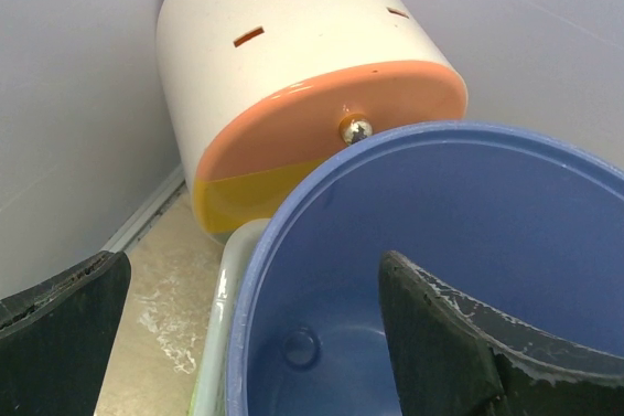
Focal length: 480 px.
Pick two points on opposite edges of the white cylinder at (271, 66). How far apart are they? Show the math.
True size ≈ 19.6 cm
Opposite edges: (172, 117), (400, 1)
Size in the image = √((400 - 172)² + (117 - 1)²) = 256 px
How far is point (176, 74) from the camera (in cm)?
37.5
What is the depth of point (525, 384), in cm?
6.3
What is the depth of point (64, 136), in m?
0.38
